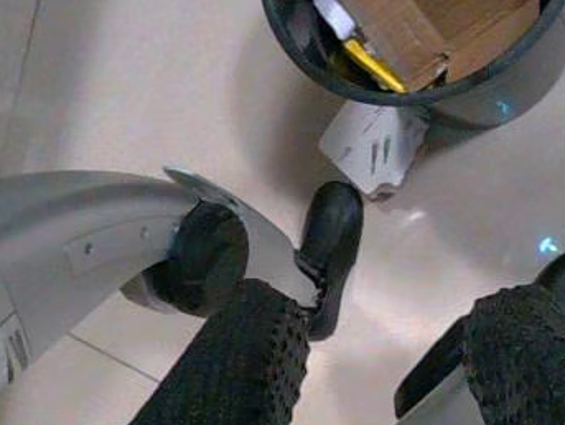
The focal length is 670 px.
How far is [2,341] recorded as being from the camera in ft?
0.968

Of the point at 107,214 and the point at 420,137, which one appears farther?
the point at 420,137

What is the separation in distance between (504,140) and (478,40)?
0.166 meters

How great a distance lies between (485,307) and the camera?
0.099 meters

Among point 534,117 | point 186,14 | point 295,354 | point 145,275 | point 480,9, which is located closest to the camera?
point 295,354

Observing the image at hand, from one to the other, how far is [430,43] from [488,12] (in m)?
0.056

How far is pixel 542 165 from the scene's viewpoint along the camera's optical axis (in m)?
0.640

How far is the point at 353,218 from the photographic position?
71.0 cm

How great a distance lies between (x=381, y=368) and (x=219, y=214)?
0.347 metres

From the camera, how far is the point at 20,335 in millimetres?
304

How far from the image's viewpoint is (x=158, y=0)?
85.5 centimetres

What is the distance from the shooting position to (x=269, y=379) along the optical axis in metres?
0.076

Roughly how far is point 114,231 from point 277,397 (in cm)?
29.6

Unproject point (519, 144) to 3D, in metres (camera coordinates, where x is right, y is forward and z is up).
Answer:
(0.235, 0.649, 0.068)

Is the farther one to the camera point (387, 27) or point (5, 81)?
point (5, 81)

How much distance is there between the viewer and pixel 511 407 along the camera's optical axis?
81 millimetres

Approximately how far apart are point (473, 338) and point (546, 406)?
0.031 metres

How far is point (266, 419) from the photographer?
72 mm

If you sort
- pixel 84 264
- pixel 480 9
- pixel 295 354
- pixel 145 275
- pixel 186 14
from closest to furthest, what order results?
pixel 295 354 → pixel 84 264 → pixel 145 275 → pixel 480 9 → pixel 186 14

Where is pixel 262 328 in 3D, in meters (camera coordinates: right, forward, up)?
(-0.002, 0.084, -0.015)

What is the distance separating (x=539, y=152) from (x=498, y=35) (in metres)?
0.177

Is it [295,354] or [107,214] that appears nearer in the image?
[295,354]

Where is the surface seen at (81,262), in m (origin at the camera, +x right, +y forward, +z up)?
(-0.099, 0.338, -0.025)
